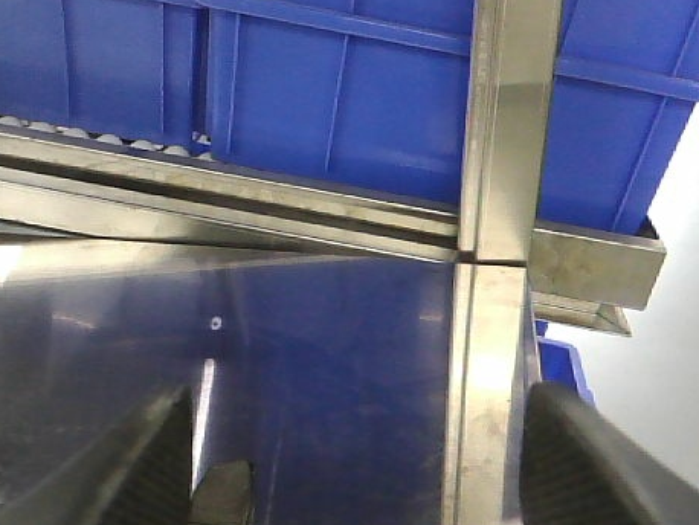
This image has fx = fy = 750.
i need the depth for the spot at pixel (615, 501)
Measure in centimeters. Number only. 8.5
What's the camera depth reading for the spot at pixel (418, 365), in centimeters? Number only. 54.8
What's the depth of the spot at pixel (603, 304) in this frame, in centimeters? Number only. 76.8
